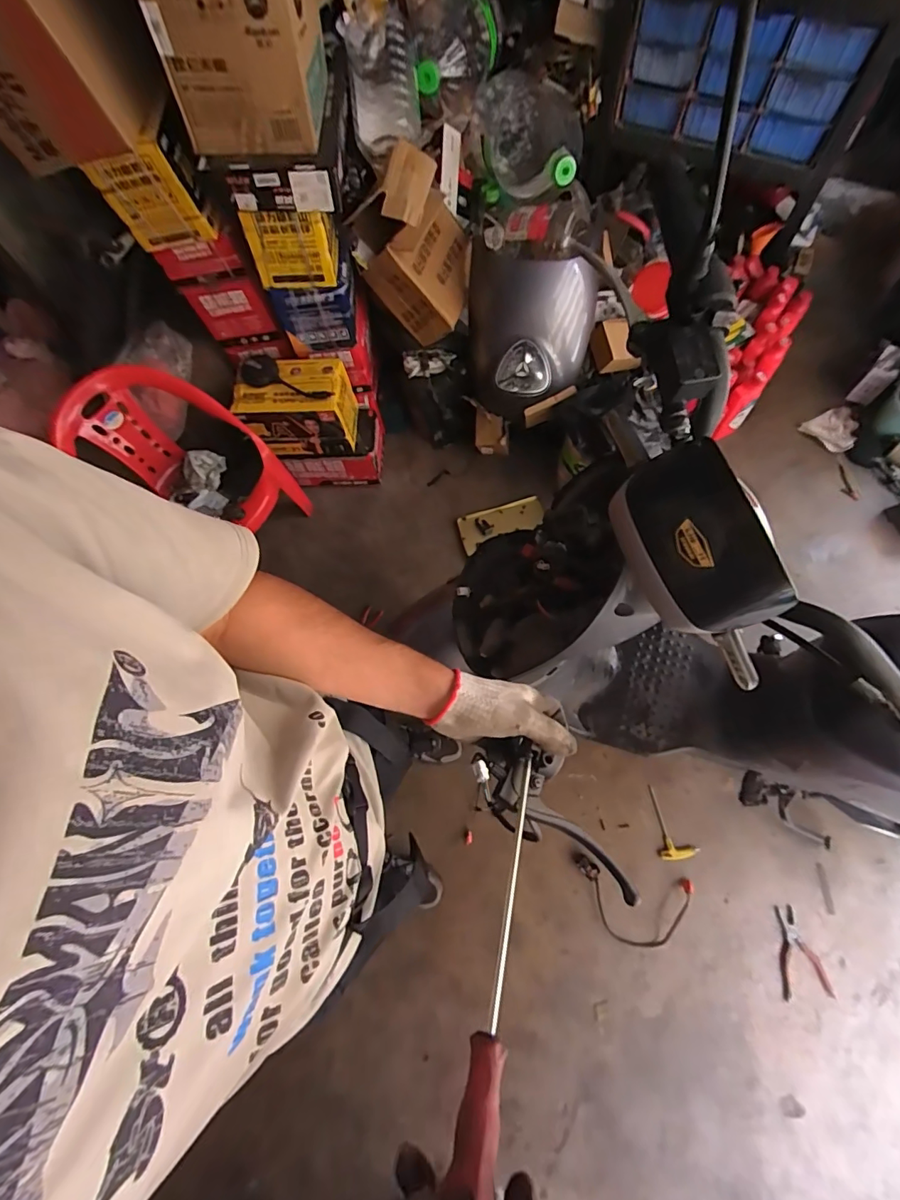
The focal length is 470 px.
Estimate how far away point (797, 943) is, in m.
1.164
